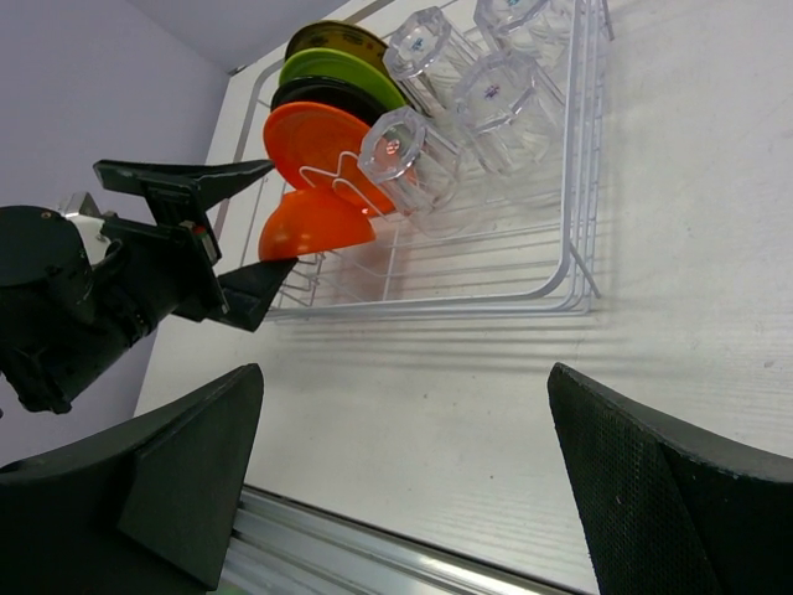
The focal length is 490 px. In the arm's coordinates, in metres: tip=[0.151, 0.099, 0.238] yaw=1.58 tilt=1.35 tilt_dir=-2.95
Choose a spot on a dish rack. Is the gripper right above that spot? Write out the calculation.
Dish rack: at (524, 260)
Where the gripper would land: (628, 441)
Offset right in the image ≈ -0.057 m
Offset up in the image ≈ 0.149 m
Image right, in the arm's axes = (cos(yaw), sin(yaw)) = (cos(1.58), sin(1.58)) = (-0.009, 1.000)
Image up, in the arm's axes = (-sin(yaw), cos(yaw)) = (-1.000, -0.009)
Move = offset right × image right + offset up × image up = -0.057 × (-0.009, 1.000) + 0.149 × (-1.000, -0.009) = (-0.148, -0.058) m
Goal = tip + move = (0.151, 0.099) + (-0.148, -0.058) = (0.003, 0.041) m
Length of the move = √((-0.148)² + (-0.058)²) = 0.159 m
Lined up (within 0.02 m)? 0.159 ≥ 0.02, so no
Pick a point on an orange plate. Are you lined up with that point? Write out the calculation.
Orange plate: at (306, 133)
Where the gripper would land: (628, 441)
Offset right in the image ≈ -0.209 m
Offset up in the image ≈ 0.289 m
Image right, in the arm's axes = (cos(yaw), sin(yaw)) = (cos(1.58), sin(1.58)) = (-0.009, 1.000)
Image up, in the arm's axes = (-sin(yaw), cos(yaw)) = (-1.000, -0.009)
Move = offset right × image right + offset up × image up = -0.209 × (-0.009, 1.000) + 0.289 × (-1.000, -0.009) = (-0.287, -0.212) m
Goal = tip + move = (0.151, 0.099) + (-0.287, -0.212) = (-0.136, -0.113) m
Length of the move = √((-0.287)² + (-0.212)²) = 0.357 m
Lined up (within 0.02 m)? 0.357 ≥ 0.02, so no
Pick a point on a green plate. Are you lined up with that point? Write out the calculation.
Green plate: at (320, 61)
Where the gripper would land: (628, 441)
Offset right in the image ≈ -0.173 m
Offset up in the image ≈ 0.339 m
Image right, in the arm's axes = (cos(yaw), sin(yaw)) = (cos(1.58), sin(1.58)) = (-0.009, 1.000)
Image up, in the arm's axes = (-sin(yaw), cos(yaw)) = (-1.000, -0.009)
Move = offset right × image right + offset up × image up = -0.173 × (-0.009, 1.000) + 0.339 × (-1.000, -0.009) = (-0.337, -0.176) m
Goal = tip + move = (0.151, 0.099) + (-0.337, -0.176) = (-0.186, -0.077) m
Length of the move = √((-0.337)² + (-0.176)²) = 0.380 m
Lined up (within 0.02 m)? 0.380 ≥ 0.02, so no
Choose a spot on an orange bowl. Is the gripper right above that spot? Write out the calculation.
Orange bowl: at (312, 222)
Where the gripper would land: (628, 441)
Offset right in the image ≈ -0.202 m
Offset up in the image ≈ 0.193 m
Image right, in the arm's axes = (cos(yaw), sin(yaw)) = (cos(1.58), sin(1.58)) = (-0.009, 1.000)
Image up, in the arm's axes = (-sin(yaw), cos(yaw)) = (-1.000, -0.009)
Move = offset right × image right + offset up × image up = -0.202 × (-0.009, 1.000) + 0.193 × (-1.000, -0.009) = (-0.191, -0.204) m
Goal = tip + move = (0.151, 0.099) + (-0.191, -0.204) = (-0.040, -0.105) m
Length of the move = √((-0.191)² + (-0.204)²) = 0.279 m
Lined up (within 0.02 m)? 0.279 ≥ 0.02, so no
